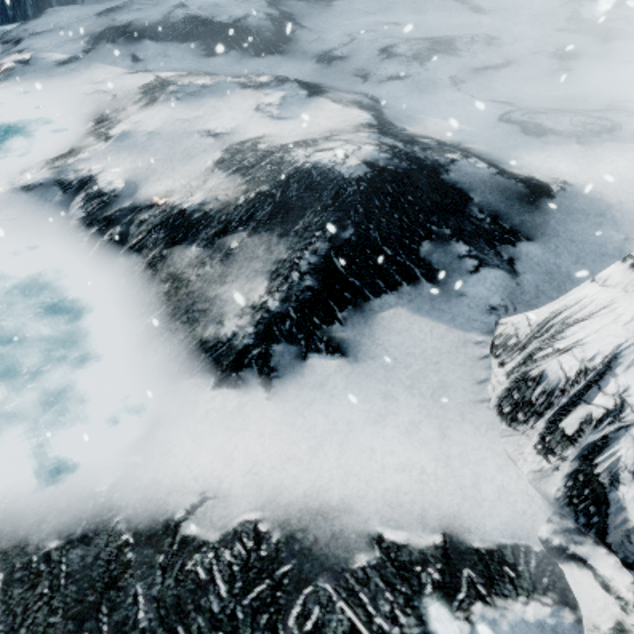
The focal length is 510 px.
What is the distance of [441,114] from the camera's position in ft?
27.7

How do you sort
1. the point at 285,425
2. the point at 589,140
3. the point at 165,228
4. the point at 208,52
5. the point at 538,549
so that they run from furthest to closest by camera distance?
the point at 208,52
the point at 589,140
the point at 165,228
the point at 285,425
the point at 538,549

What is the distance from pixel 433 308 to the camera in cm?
487

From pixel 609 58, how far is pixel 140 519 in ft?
38.3

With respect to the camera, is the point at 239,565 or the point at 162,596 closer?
the point at 162,596

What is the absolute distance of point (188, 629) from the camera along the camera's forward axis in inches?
101

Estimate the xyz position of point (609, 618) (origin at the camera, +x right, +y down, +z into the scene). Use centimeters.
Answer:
(160, 169, 294)

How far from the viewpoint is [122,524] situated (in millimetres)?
3256

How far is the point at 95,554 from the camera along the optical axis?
3.02 metres

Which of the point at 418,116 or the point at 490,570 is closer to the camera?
the point at 490,570

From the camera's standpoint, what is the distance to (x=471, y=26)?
12028mm

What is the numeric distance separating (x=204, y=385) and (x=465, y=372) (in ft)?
7.16

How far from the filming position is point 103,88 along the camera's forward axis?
32.4ft

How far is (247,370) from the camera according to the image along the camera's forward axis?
434cm

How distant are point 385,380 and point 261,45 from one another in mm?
9393

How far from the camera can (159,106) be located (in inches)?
330

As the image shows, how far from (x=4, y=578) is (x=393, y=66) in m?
9.85

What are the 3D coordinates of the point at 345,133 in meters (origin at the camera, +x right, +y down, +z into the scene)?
(0.31, -2.27, 6.69)

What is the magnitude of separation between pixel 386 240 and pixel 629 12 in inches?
422

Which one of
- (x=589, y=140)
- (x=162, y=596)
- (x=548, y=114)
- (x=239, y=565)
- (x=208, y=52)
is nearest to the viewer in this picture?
(x=162, y=596)

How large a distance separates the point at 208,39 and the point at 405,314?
925 cm

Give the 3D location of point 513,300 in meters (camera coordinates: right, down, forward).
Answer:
(1.76, -0.13, 4.96)

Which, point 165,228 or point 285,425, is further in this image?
point 165,228
